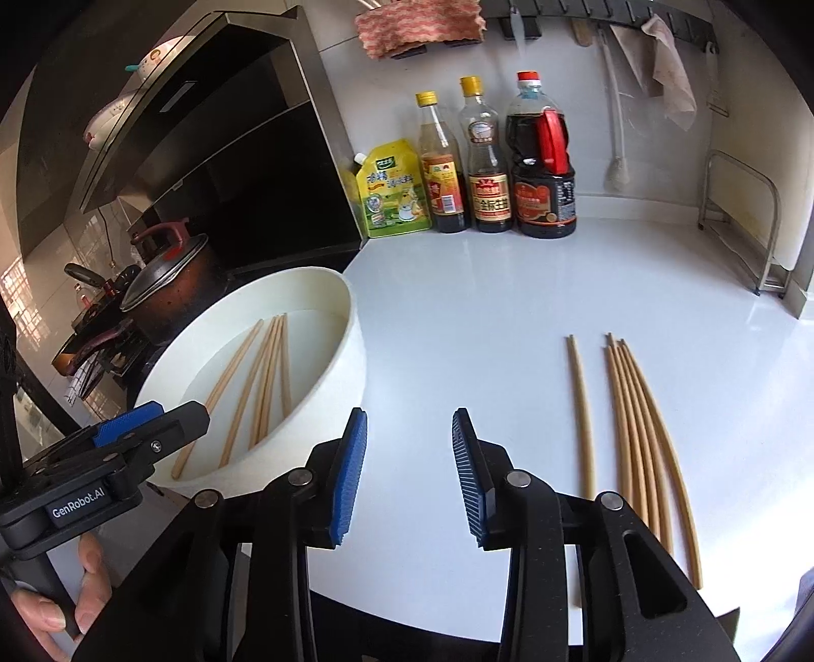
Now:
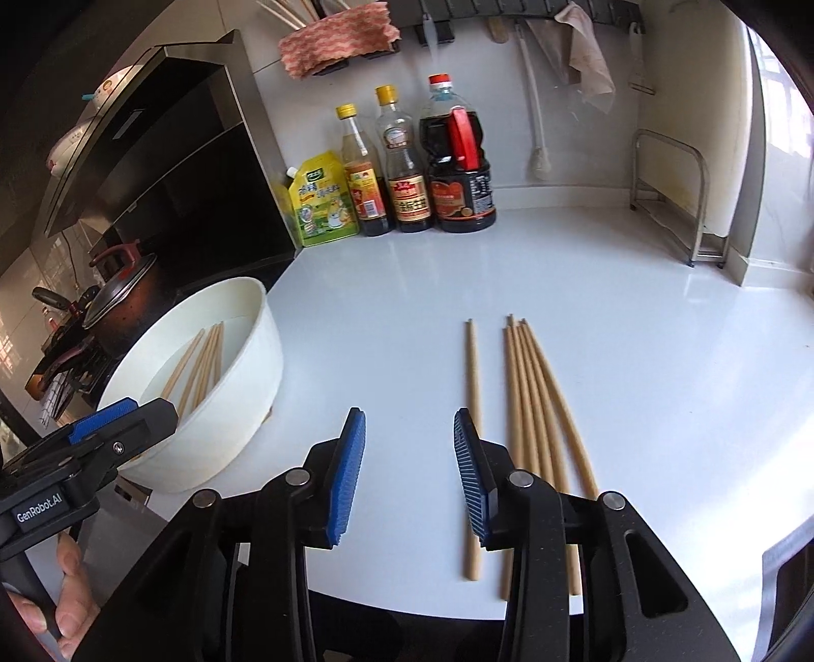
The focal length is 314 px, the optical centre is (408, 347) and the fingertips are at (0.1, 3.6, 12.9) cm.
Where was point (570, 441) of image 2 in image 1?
[671, 468]
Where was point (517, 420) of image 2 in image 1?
[626, 445]
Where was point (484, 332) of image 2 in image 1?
[585, 350]
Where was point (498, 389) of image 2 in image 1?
[606, 412]
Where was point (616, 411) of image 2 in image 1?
[706, 439]
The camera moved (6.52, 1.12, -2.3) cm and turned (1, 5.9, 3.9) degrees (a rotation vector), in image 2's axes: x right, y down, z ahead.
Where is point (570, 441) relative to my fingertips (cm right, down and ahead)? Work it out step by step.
In image 1: (671, 468)
Lens distortion: too large to triangulate
Depth ≈ 20.0 cm
Right of the camera ≈ 11.8 cm
Down from the camera ≈ 6.8 cm
Offset = (right, down, depth) - fingertips = (11.8, 6.8, 20.0) - (0.1, 3.6, 12.9) = (11.7, 3.2, 7.1) cm
Between the fingers? no
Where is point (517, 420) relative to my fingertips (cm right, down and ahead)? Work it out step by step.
In image 1: (626, 445)
Lens distortion: too large to triangulate
Depth ≈ 22.1 cm
Right of the camera ≈ 8.2 cm
Down from the camera ≈ 5.5 cm
Offset = (right, down, depth) - fingertips = (8.2, 5.5, 22.1) - (0.1, 3.6, 12.9) = (8.1, 1.9, 9.2) cm
Between the fingers? no
